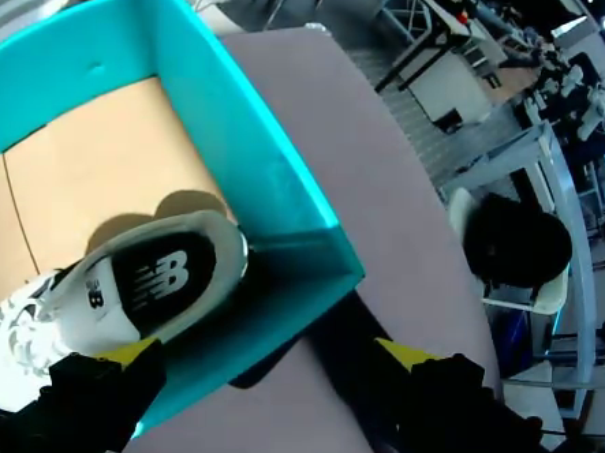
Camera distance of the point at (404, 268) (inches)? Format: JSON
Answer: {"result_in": 14.8}
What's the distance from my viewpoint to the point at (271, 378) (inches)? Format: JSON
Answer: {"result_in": 10.5}
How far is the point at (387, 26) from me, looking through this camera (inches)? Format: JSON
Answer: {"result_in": 80.5}
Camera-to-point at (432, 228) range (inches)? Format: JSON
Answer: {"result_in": 16.6}
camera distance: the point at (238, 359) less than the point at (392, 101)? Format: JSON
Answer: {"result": true}
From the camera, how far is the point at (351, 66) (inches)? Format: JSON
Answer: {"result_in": 17.3}
